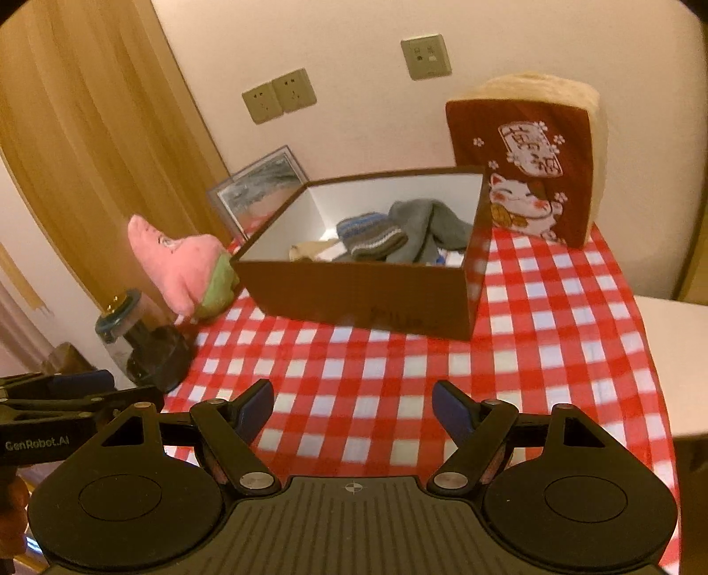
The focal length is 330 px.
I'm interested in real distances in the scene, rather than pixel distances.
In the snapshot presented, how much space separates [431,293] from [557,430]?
286 millimetres

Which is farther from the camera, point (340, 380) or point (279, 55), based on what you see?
point (279, 55)

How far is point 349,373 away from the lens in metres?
0.414

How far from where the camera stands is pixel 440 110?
0.588m

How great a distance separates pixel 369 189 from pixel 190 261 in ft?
1.122

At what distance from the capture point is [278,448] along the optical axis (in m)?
0.363

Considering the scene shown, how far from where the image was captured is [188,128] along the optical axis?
2.139ft

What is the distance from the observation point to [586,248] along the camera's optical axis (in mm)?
418

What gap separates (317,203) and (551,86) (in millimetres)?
485

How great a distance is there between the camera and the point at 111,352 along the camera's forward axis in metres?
0.413

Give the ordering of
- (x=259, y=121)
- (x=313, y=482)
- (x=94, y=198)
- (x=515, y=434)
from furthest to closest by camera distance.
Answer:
(x=259, y=121) > (x=94, y=198) > (x=515, y=434) > (x=313, y=482)

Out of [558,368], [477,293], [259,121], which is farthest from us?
[259,121]

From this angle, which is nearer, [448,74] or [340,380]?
[340,380]

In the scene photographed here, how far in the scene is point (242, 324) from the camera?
0.549 meters

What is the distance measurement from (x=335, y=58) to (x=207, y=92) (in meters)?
0.341

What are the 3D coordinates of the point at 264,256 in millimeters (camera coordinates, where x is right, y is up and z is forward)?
(-149, 84, 538)

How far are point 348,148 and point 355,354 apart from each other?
1.651 ft

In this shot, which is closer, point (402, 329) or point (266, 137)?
point (402, 329)

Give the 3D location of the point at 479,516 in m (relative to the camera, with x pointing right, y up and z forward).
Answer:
(0.022, -0.037, 0.047)

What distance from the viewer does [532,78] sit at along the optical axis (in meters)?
0.389

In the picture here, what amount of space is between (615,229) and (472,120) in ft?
1.857

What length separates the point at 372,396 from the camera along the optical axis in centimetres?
37.8

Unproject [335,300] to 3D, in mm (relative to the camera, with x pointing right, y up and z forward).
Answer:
(-24, 7, 434)
